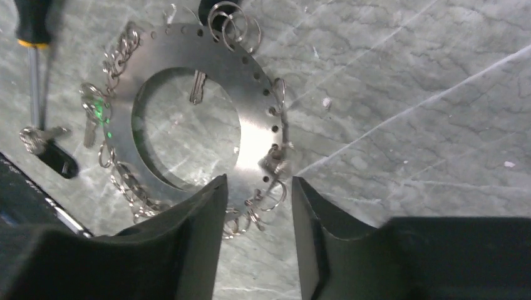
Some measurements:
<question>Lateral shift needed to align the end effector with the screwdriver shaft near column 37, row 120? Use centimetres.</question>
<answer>left 20.0</answer>
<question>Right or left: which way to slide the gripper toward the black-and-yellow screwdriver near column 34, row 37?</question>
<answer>left</answer>
